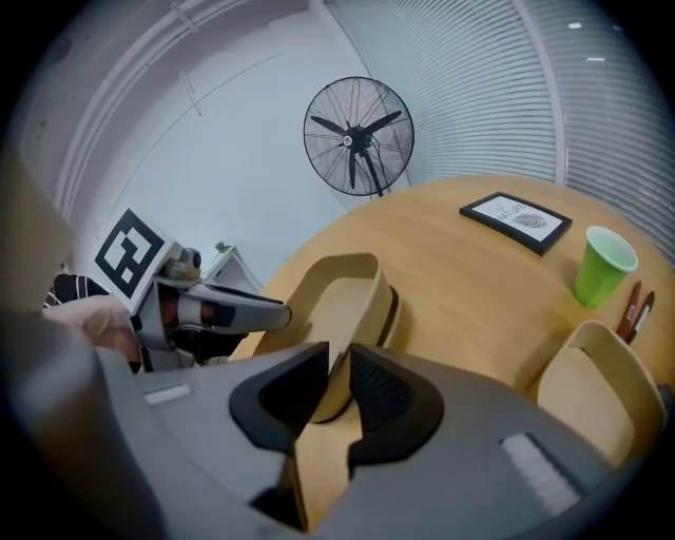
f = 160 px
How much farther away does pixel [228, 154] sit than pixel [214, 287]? ~85.9 centimetres
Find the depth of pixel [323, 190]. ~130.7 centimetres
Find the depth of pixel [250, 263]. ~154.0 centimetres
